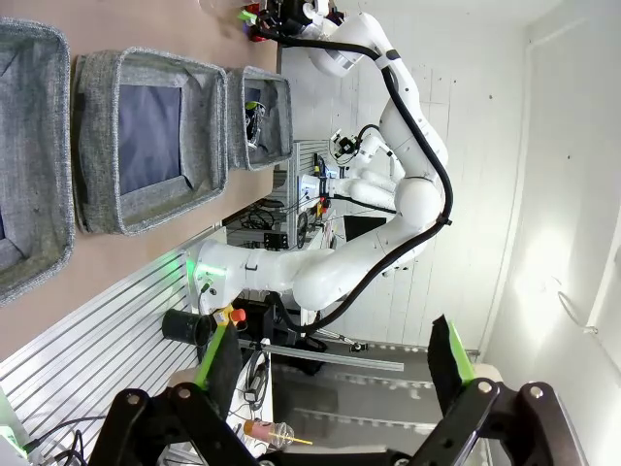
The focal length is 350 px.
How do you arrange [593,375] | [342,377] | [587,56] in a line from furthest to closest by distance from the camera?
[342,377]
[587,56]
[593,375]

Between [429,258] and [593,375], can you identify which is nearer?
[593,375]

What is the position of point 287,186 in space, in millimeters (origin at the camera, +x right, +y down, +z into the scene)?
(-148, -292, 1990)

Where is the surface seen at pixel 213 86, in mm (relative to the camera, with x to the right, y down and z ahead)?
(-171, -260, 552)

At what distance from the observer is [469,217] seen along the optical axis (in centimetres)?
339.9

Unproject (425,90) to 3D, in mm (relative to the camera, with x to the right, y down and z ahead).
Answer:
(1129, -1488, 3232)

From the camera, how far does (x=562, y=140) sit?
7.645 feet

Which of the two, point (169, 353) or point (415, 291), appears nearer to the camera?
point (169, 353)

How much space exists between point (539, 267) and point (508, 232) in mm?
792

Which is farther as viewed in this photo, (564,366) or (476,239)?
(476,239)

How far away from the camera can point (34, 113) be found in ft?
0.821

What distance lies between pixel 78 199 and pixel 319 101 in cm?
350.7

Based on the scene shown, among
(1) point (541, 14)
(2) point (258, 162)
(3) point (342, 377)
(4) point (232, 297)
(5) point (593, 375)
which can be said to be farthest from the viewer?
(3) point (342, 377)

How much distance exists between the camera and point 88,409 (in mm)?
528

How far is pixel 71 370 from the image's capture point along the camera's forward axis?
49.4 cm

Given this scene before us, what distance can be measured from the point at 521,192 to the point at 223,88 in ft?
11.218

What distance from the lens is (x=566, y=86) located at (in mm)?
2205

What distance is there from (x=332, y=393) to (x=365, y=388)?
352mm

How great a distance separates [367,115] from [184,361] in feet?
10.357

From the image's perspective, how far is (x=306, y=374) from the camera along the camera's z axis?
368.5cm

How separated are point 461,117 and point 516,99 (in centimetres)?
65.4

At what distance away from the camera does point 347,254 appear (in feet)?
2.784

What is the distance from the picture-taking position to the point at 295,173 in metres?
1.956
